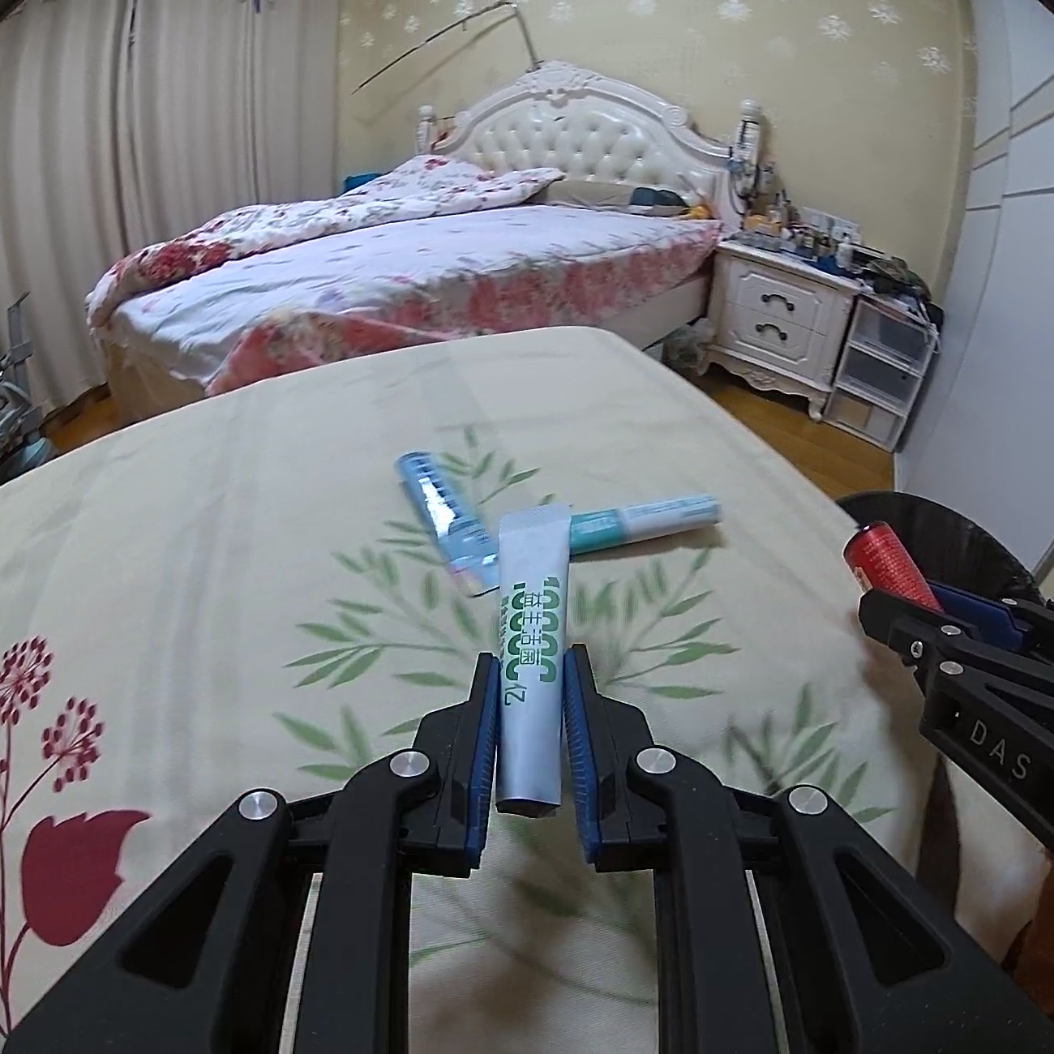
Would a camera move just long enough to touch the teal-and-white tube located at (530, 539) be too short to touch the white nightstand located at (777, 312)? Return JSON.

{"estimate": "yes"}

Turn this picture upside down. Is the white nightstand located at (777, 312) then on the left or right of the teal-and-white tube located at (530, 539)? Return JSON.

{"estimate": "left"}

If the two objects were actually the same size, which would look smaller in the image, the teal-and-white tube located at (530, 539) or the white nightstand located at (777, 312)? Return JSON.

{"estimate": "the white nightstand"}

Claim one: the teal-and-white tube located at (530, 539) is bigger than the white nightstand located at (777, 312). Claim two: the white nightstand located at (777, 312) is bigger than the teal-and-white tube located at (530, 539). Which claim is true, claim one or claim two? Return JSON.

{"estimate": "claim two"}

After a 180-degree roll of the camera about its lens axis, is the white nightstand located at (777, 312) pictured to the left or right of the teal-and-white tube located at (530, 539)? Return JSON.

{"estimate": "left"}

